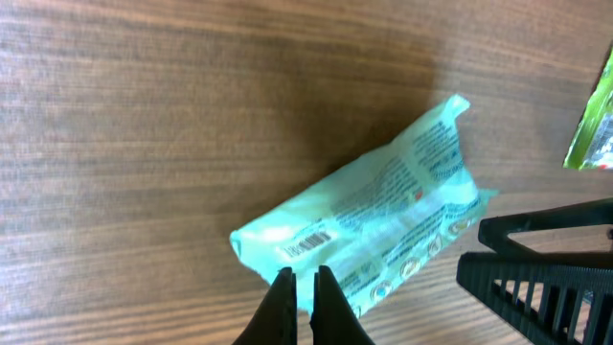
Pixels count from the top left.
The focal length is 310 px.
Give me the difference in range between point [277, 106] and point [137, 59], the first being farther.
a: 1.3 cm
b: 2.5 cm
b
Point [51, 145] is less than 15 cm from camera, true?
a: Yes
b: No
a
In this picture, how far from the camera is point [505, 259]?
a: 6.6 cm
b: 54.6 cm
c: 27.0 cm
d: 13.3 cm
d
